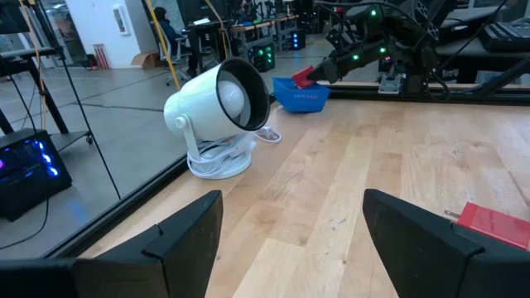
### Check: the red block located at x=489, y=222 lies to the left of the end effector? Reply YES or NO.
NO.

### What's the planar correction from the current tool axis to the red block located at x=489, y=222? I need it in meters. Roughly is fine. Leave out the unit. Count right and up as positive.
[0.22, -0.11]

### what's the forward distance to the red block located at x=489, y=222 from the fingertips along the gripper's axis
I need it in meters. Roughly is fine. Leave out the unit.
0.14

